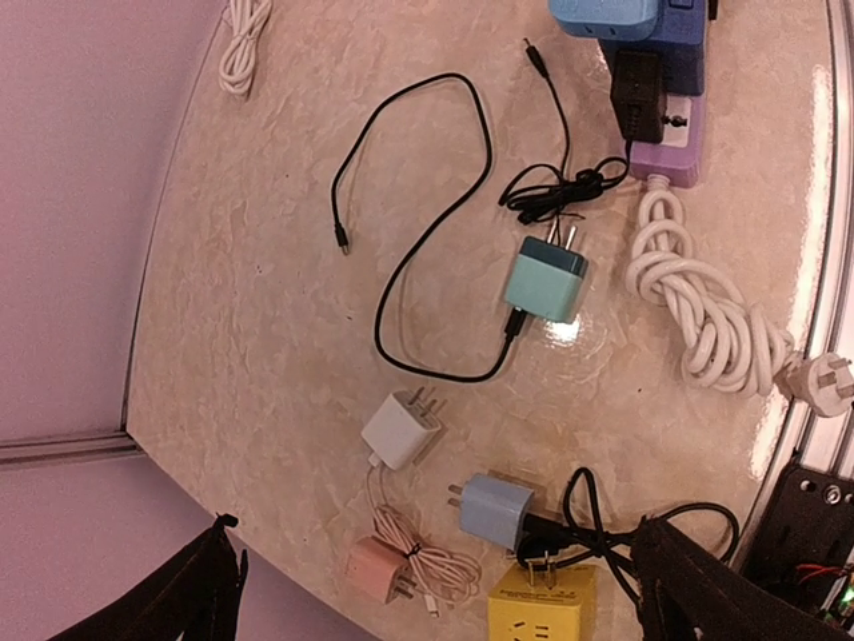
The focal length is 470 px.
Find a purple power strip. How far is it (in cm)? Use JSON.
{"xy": [674, 159], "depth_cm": 24.3}
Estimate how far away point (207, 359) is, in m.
0.480
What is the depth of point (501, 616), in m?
0.248
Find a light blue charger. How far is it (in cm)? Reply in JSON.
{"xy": [627, 20], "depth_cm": 18.2}
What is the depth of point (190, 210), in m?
0.514
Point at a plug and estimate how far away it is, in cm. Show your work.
Pixel: (404, 423)
Opposite edges: (379, 408), (424, 448)
Apparent size = √((424 - 379)² + (448 - 408)²) = 60 px
Real size ≈ 4.3 cm
Distance = focal length · real size / apparent size = 470 · 4.3 / 60 = 33.7 cm
